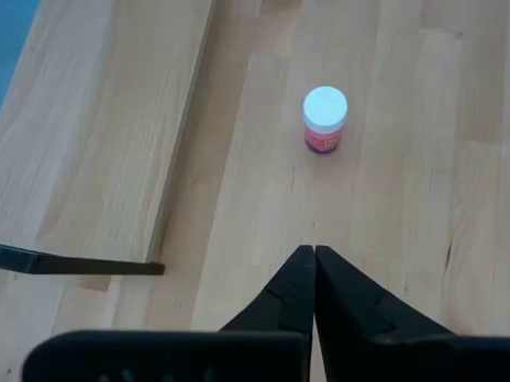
The gripper should back off from the white cap near column 325, row 105; which way should it move sideways? left
Hey, if I want the gripper to keep clear of the white cap near column 325, row 105, should it head down or up in the picture? down
